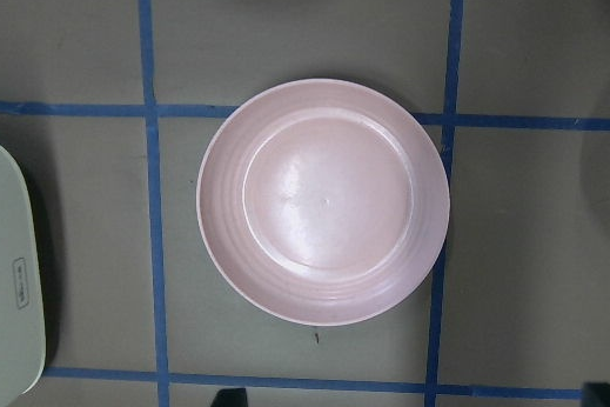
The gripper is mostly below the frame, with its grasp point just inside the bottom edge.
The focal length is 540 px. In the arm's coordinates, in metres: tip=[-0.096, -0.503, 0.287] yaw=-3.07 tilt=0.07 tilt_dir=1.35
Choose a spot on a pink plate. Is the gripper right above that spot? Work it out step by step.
Pink plate: at (322, 197)
Spot straight below the gripper: (392, 207)
Offset right in the picture ≈ -0.058 m
Offset up in the picture ≈ 0.010 m
Picture right, in the arm's axes = (cos(yaw), sin(yaw)) = (cos(-3.07), sin(-3.07)) = (-0.997, -0.072)
Picture up, in the arm's axes = (-sin(yaw), cos(yaw)) = (0.072, -0.997)
Move = offset right × picture right + offset up × picture up = -0.058 × (-0.997, -0.072) + 0.010 × (0.072, -0.997) = (0.059, -0.006) m
New position = tip + move = (-0.096, -0.503) + (0.059, -0.006) = (-0.037, -0.509) m
Distance to move = √(0.059² + (-0.006)²) = 0.059 m
Lined up (within 0.02 m)? 0.059 ≥ 0.02, so no
